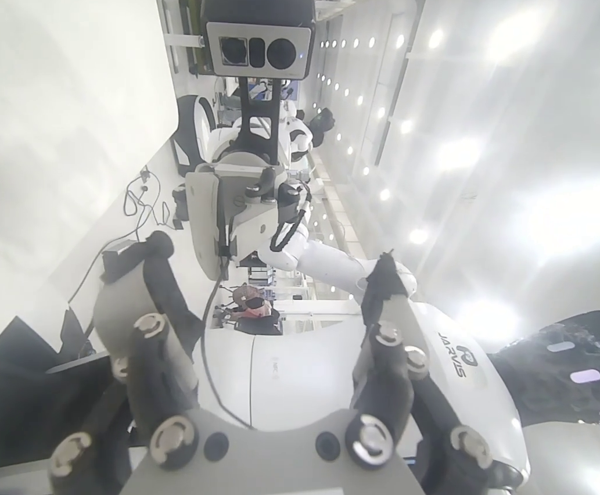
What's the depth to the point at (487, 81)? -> Somewhere near 377.7 centimeters.
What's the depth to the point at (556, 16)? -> Somewhere near 321.3 centimeters.
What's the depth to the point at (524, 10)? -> Somewhere near 346.7 centimeters.
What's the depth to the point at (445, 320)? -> Somewhere near 48.5 centimeters.
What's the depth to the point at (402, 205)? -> Somewhere near 496.3 centimeters.
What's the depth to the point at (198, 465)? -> Somewhere near 5.2 centimeters.
